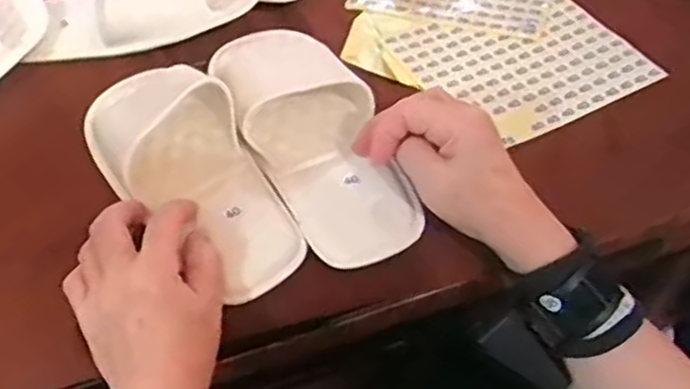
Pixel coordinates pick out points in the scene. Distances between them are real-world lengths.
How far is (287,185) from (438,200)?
0.11 metres

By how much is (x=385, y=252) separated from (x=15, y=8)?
399mm

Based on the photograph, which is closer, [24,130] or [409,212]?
[409,212]

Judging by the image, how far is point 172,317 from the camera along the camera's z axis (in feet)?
1.29

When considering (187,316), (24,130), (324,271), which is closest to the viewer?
(187,316)

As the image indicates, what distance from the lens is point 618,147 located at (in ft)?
1.73

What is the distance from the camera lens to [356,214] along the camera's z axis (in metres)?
0.46

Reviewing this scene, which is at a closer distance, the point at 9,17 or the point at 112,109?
the point at 112,109

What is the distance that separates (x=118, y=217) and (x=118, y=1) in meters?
0.23

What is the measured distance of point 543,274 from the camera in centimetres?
43.4

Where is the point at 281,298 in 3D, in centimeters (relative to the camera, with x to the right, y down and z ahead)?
(-4.2, 6.8, 45.3)

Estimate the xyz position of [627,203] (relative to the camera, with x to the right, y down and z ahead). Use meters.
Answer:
(0.218, 0.007, 0.538)

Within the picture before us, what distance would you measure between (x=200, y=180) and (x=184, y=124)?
0.06 m

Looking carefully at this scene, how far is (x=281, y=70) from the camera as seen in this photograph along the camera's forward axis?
1.774 ft

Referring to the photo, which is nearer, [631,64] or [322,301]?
[322,301]

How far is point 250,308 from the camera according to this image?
1.492ft

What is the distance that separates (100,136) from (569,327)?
0.35 m

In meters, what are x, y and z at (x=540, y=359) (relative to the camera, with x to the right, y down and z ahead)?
(0.125, 0.105, 0.445)

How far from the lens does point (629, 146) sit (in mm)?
525

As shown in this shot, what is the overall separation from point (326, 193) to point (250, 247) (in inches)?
2.55

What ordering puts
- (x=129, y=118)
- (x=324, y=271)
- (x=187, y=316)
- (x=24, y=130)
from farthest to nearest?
1. (x=24, y=130)
2. (x=129, y=118)
3. (x=324, y=271)
4. (x=187, y=316)

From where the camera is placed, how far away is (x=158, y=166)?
1.634ft

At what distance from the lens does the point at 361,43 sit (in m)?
0.58
